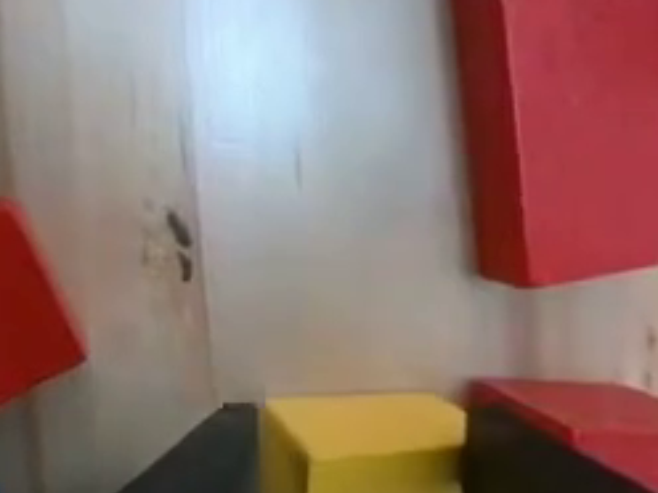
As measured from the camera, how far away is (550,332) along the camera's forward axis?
0.478 feet

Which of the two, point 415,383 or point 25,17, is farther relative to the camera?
point 415,383

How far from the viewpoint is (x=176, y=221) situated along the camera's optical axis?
0.127m

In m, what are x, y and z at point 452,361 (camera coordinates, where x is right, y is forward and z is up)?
(0.020, 0.141, -0.019)

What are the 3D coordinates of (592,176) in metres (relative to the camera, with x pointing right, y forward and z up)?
(0.038, 0.129, 0.010)

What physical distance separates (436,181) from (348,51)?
0.024 m

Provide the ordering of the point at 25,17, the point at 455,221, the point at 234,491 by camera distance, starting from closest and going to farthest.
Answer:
the point at 234,491, the point at 25,17, the point at 455,221

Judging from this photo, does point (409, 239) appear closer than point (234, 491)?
No

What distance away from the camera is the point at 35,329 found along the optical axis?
4.29 inches

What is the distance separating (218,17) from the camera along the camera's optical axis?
0.126 m

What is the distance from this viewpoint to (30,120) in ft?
0.394

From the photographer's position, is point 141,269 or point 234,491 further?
point 141,269

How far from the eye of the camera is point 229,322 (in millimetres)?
131

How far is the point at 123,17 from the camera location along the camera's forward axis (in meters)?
0.123

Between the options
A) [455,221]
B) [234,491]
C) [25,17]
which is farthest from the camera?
[455,221]

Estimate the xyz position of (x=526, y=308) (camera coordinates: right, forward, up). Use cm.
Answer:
(3.2, 14.4, -1.0)

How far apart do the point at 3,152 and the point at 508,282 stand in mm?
77

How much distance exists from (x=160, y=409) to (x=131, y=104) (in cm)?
4.6

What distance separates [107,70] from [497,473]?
76 mm

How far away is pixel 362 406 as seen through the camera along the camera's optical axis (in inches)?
5.01

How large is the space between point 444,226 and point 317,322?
0.025m

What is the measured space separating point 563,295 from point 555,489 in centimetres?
7.0

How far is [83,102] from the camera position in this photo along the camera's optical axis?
0.122 m
